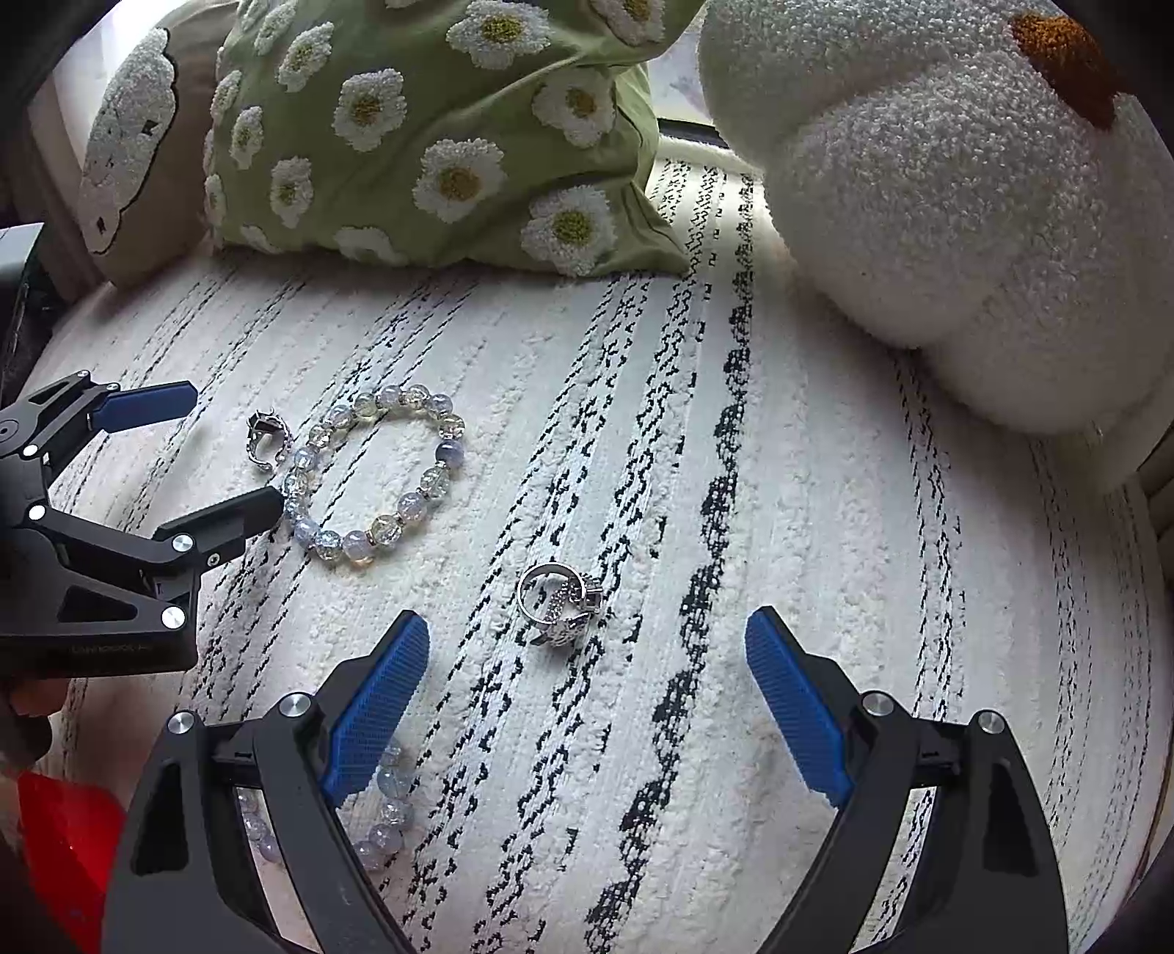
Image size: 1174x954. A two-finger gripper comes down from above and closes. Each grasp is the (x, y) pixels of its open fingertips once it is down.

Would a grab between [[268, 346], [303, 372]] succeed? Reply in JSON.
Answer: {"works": false, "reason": "misses"}

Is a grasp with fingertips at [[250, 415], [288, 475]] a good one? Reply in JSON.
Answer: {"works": true}

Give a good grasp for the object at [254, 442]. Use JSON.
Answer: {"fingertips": [[212, 476], [328, 390]]}

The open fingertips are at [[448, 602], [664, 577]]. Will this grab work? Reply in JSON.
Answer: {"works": true}

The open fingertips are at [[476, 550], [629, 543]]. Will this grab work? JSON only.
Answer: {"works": false, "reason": "slips"}

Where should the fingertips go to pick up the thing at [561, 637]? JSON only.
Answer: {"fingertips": [[459, 569], [659, 633]]}

